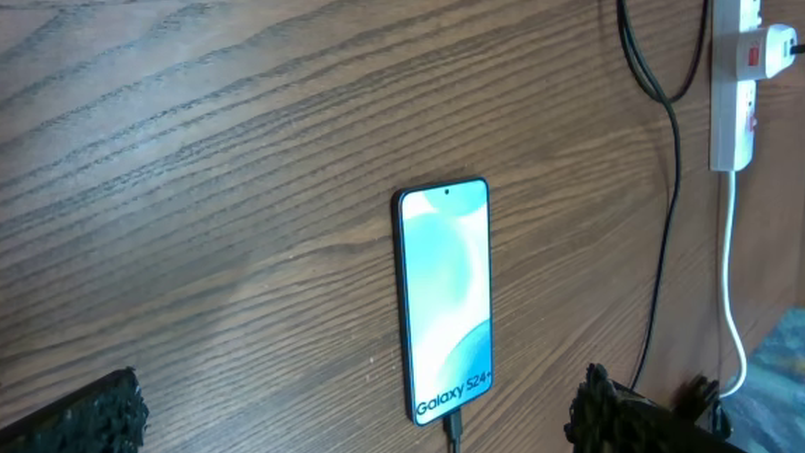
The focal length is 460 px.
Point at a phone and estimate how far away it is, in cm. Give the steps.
Position in the image: (442, 215)
Edges: (440, 183), (446, 412)
Size in pixels = √((446 − 440)² + (412 − 183)²) = 229 px
Real size ≈ 15.5 cm
Distance from the camera = focal length × real size ÷ size in pixels = 460 × 15.5 ÷ 229 = 31.1 cm
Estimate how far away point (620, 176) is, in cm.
41.5
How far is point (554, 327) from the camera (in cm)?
38.8
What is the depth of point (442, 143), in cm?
28.7
